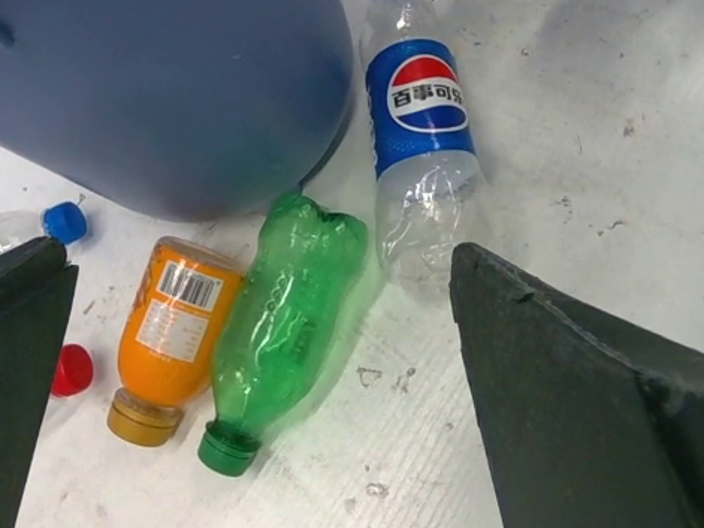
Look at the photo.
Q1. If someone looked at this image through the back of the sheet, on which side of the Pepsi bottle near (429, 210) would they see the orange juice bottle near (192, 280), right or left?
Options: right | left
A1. right

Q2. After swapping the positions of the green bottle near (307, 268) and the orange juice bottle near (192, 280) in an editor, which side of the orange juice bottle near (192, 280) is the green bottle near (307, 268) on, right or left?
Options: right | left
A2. left

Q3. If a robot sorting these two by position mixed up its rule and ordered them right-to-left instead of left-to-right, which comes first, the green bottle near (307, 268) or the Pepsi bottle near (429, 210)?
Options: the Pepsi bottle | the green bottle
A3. the Pepsi bottle

